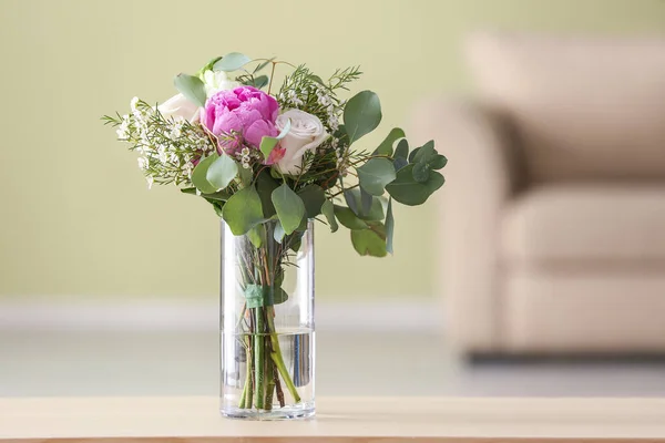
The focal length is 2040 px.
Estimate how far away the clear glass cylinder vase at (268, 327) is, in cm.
228.6
